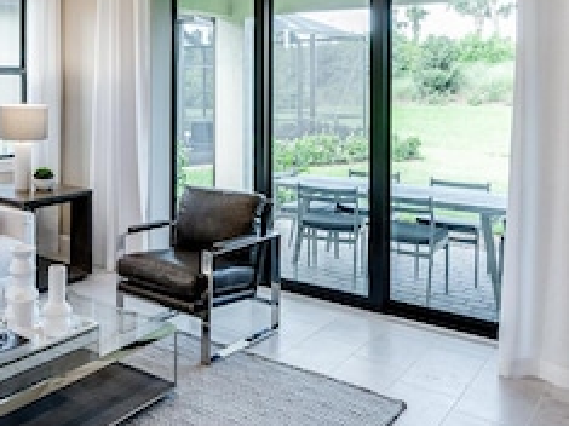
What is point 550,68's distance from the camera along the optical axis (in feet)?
12.2

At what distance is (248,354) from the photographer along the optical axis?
3814mm

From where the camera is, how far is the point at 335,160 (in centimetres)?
472

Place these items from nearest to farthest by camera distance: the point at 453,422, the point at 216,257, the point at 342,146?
the point at 453,422 → the point at 216,257 → the point at 342,146

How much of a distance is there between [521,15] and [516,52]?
18 cm

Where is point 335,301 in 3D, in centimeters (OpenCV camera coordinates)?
(29, 57, 482)

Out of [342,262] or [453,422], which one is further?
[342,262]

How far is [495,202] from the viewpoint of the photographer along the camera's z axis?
4.30m

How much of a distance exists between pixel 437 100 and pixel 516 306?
4.08 feet

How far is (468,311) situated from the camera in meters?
4.48

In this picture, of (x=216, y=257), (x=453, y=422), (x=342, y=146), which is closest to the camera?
(x=453, y=422)

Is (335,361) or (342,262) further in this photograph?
(342,262)

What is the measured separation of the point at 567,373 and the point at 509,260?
58 centimetres

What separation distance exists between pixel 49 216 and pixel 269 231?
2052 millimetres

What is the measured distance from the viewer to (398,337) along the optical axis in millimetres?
4263

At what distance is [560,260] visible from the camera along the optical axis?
3765 millimetres

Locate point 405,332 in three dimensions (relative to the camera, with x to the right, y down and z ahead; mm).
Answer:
(655, 684, 4354)

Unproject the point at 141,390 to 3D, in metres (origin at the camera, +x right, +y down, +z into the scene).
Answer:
(-0.65, 0.80, 3.12)

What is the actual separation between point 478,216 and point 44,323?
8.62ft

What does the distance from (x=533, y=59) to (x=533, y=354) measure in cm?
147

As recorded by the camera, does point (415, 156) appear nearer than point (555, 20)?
No

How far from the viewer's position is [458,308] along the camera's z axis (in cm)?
450

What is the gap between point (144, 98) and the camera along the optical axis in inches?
193
